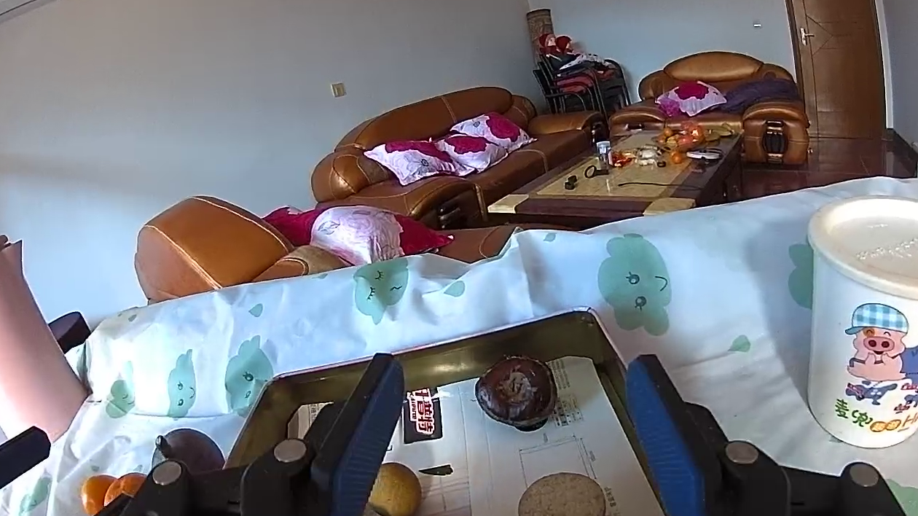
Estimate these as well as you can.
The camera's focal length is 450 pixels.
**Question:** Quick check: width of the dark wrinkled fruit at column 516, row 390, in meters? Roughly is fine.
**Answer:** approximately 0.04 m

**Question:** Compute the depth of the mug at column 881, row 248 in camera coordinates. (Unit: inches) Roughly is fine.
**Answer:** approximately 6 in

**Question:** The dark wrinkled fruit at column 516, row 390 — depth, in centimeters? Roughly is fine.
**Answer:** approximately 22 cm

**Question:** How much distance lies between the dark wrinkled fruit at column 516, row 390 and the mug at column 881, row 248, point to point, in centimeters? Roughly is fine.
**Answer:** approximately 19 cm

